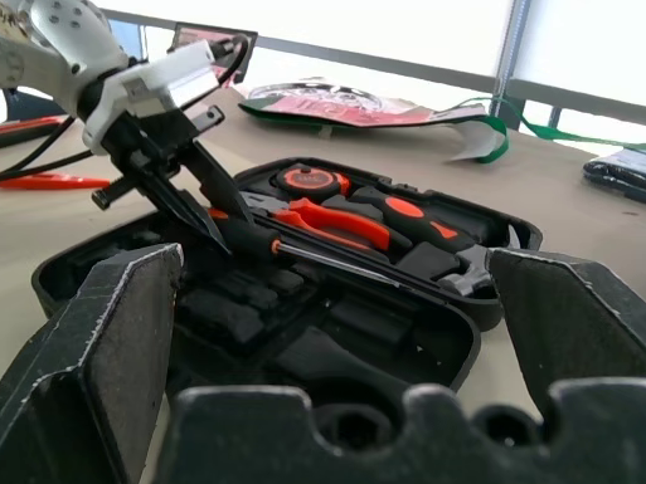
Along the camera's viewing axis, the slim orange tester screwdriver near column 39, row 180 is 44.7 centimetres out.
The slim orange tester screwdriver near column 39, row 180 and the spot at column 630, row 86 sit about 80.9 centimetres from each other.
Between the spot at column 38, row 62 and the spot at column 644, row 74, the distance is 80.1 centimetres.
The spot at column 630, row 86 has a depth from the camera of 76.7 centimetres.
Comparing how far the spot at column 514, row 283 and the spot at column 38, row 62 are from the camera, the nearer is the spot at column 514, row 283.
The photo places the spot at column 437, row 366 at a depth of 26.3 centimetres.
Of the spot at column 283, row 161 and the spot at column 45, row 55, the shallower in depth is the spot at column 45, row 55.
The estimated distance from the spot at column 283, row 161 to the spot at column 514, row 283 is 39.7 centimetres.
